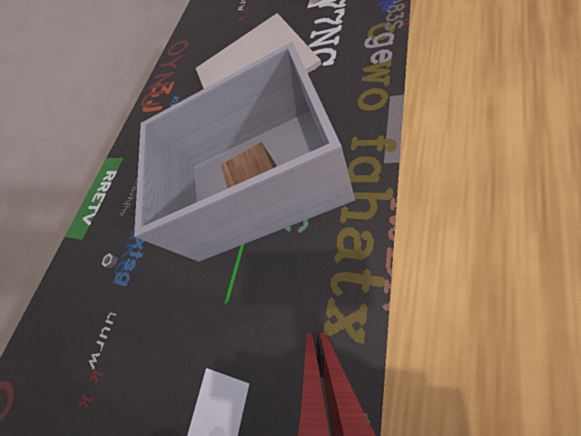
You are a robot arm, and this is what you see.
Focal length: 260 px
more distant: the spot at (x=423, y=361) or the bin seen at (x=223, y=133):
The bin seen at (x=223, y=133).
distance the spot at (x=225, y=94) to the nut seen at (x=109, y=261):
165 millimeters.
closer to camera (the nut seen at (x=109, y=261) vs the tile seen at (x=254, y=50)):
The nut.
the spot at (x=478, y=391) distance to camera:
109 millimeters.
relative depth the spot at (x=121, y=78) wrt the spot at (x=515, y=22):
398 millimeters.
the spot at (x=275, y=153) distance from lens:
195 millimeters.
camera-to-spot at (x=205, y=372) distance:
150 millimeters.
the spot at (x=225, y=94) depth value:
172 millimeters.
